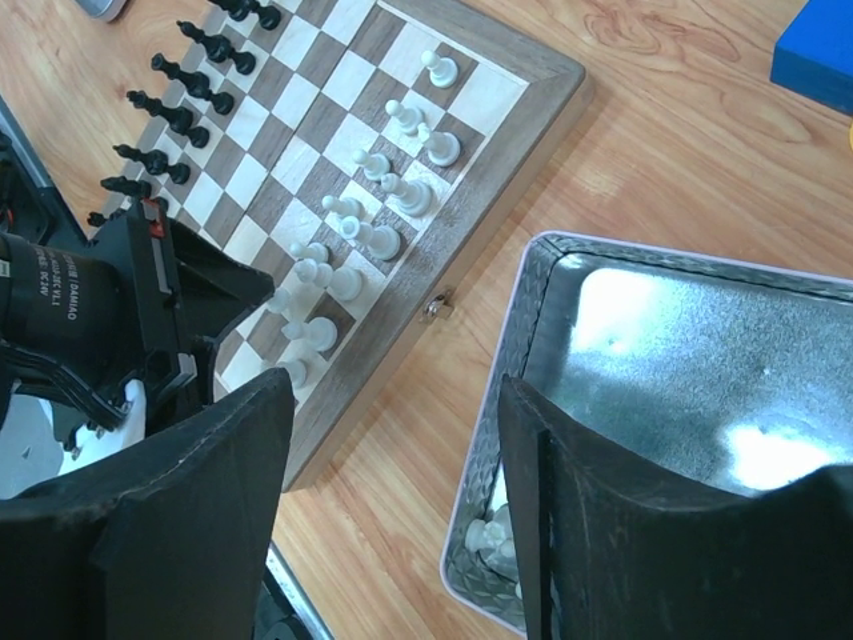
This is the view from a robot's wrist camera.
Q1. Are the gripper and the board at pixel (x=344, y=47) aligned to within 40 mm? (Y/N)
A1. N

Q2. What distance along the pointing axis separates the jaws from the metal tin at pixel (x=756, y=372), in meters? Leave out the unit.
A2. 0.060

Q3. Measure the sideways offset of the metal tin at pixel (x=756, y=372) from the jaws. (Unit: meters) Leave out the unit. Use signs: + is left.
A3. -0.155

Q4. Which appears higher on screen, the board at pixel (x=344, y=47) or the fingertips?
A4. the board at pixel (x=344, y=47)

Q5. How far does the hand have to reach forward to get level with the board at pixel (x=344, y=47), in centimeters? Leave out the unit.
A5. 27.3

